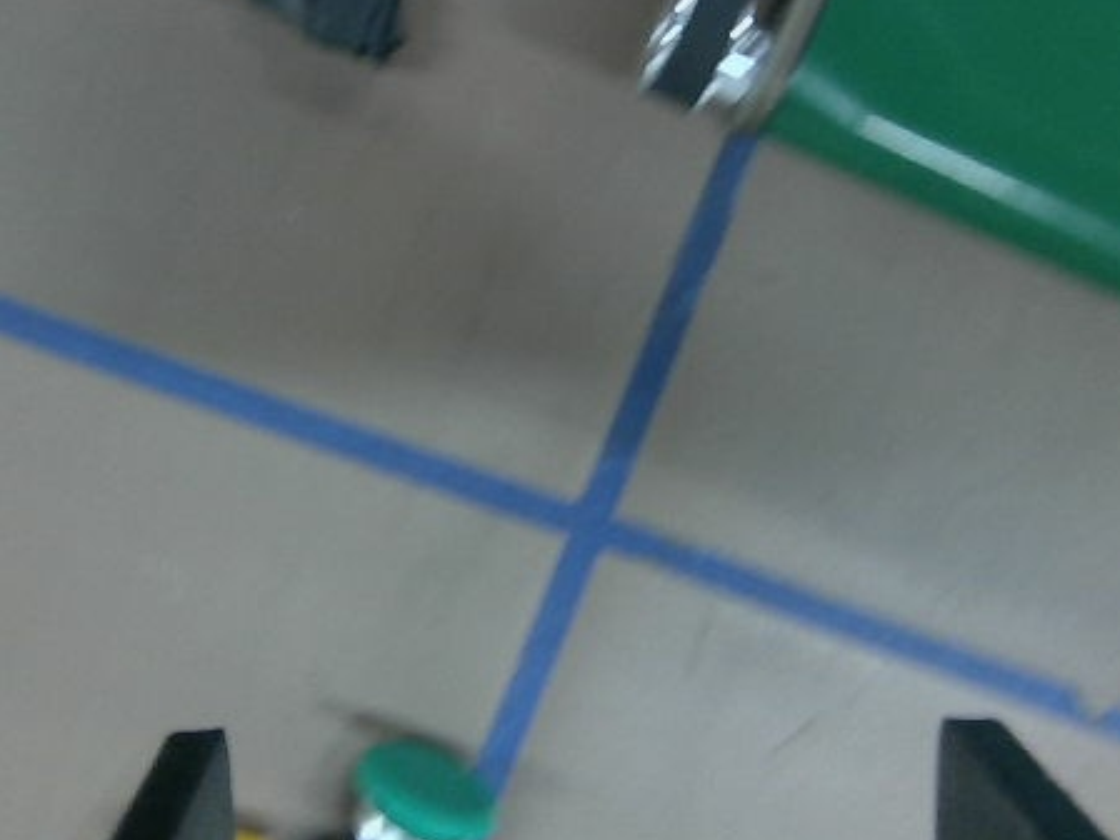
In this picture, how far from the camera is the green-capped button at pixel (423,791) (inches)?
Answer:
Close to 11.5 in.
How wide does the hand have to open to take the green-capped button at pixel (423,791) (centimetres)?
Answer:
It's about 3.6 cm across.
